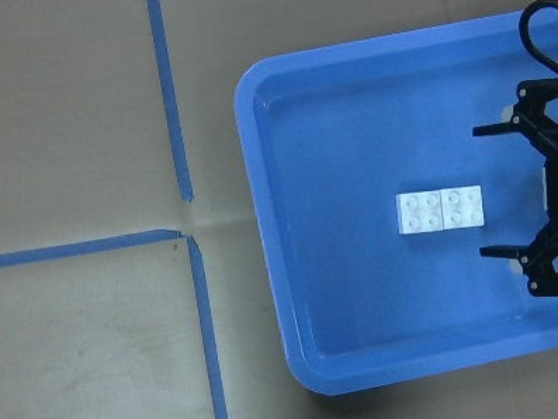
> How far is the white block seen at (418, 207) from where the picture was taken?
51.3 cm.
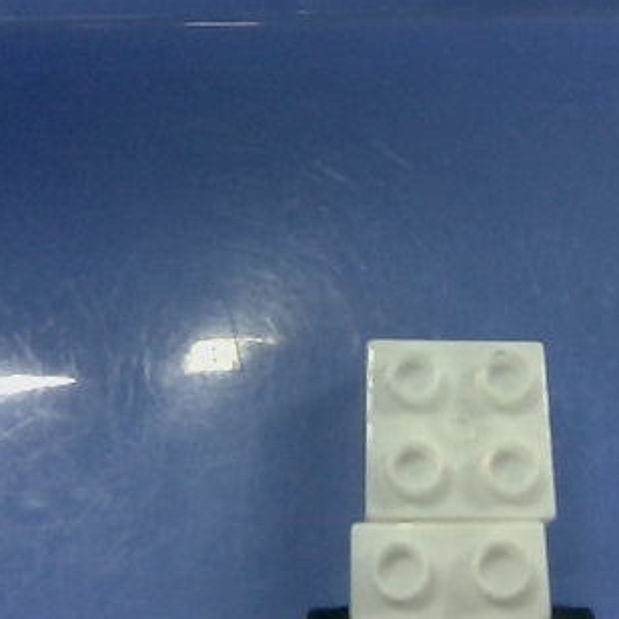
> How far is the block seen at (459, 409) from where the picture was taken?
15.9 cm.
